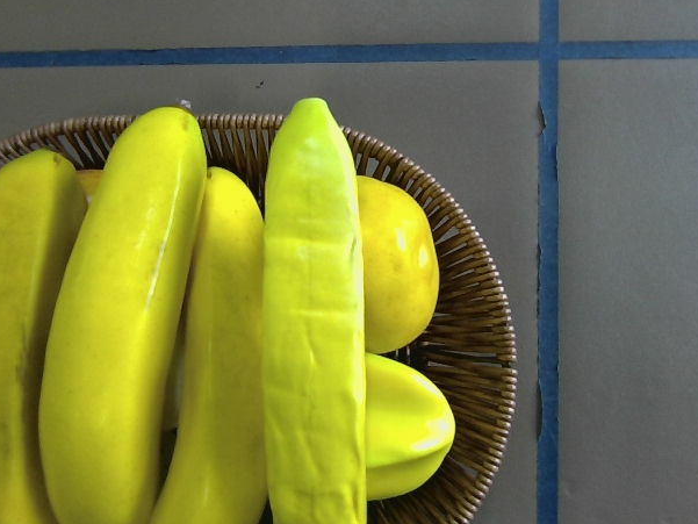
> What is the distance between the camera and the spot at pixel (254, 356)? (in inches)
Around 7.9 inches.
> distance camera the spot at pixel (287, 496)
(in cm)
Roughly 17.4 centimeters from the viewpoint.
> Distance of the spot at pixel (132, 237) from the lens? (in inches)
Roughly 7.6 inches.
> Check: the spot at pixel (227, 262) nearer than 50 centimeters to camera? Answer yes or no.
Yes
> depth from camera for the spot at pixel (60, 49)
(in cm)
31.9 centimeters or so.
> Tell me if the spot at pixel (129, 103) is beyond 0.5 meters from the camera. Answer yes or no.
No
